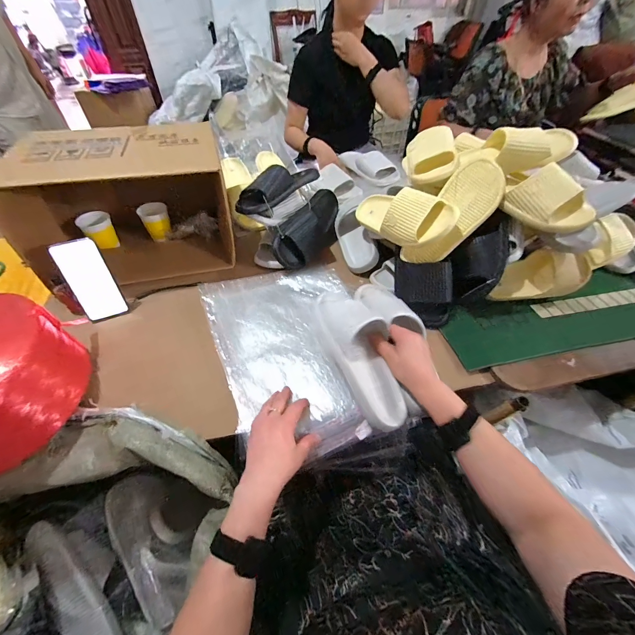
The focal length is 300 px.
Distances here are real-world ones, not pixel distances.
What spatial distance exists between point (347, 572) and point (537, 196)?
2.341 feet

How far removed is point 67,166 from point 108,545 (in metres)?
0.732

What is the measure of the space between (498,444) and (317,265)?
1.707 feet

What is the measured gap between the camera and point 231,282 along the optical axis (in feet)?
2.196

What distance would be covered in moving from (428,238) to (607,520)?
707 millimetres

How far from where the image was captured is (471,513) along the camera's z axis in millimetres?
520

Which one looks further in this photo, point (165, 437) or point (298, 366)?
point (298, 366)

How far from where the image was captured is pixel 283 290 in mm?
686

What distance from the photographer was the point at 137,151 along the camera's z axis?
0.610 m

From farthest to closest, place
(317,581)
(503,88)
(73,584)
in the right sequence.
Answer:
(503,88) → (73,584) → (317,581)

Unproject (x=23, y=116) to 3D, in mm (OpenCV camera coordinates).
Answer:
(-1472, -1008, 1432)

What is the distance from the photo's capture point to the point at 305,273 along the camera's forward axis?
72.2cm

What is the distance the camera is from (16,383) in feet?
1.357

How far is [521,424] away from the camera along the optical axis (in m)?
0.626

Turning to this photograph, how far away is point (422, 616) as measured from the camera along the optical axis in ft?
0.790

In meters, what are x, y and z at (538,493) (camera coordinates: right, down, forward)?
(0.265, 0.211, 0.363)

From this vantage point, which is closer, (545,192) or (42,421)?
(42,421)

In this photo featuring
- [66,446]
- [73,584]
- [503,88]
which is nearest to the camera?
[66,446]

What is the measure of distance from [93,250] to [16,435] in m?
0.333

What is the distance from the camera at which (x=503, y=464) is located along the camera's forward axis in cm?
39.2

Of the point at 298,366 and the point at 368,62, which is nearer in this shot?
the point at 298,366

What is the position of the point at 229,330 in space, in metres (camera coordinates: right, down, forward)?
(-0.179, 0.025, 0.592)

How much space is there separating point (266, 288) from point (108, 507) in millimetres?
523
